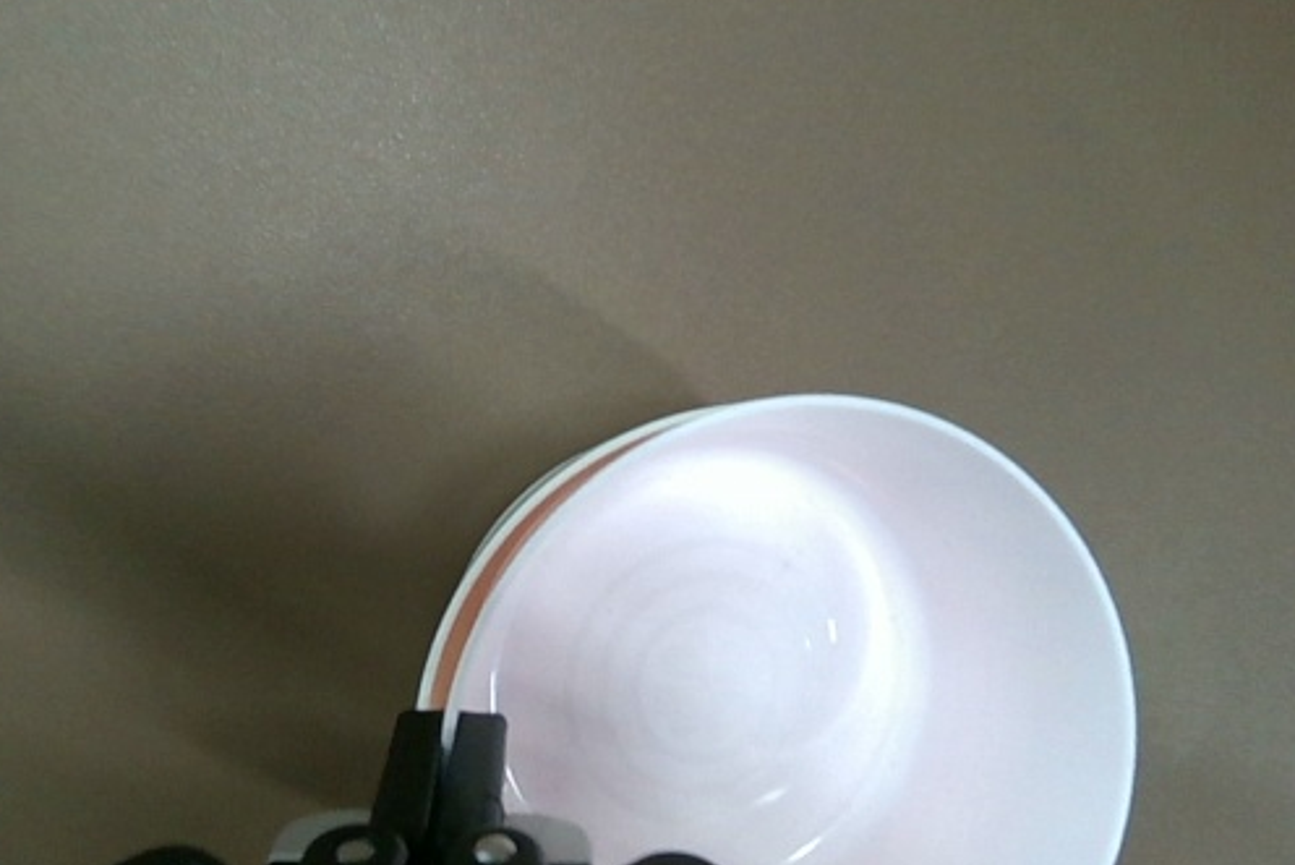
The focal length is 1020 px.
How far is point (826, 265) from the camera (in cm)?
22.5
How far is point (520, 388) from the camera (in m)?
0.218
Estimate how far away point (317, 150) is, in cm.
20.5
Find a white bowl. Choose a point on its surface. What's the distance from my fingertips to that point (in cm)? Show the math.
Where the fingertips would meet: at (448, 773), depth: about 16.4 cm
White bowl: at (797, 641), depth: about 20.9 cm
Forward = object depth - fingertip depth = 20.9 - 16.4 = 4.5 cm
Right of the fingertips: about 6.9 cm
Down from the fingertips: about -1.0 cm
Straight-line distance = sqrt(forward^2 + right^2 + down^2) = sqrt(4.5^2 + 6.9^2 + (-1.0)^2) = 8.3 cm
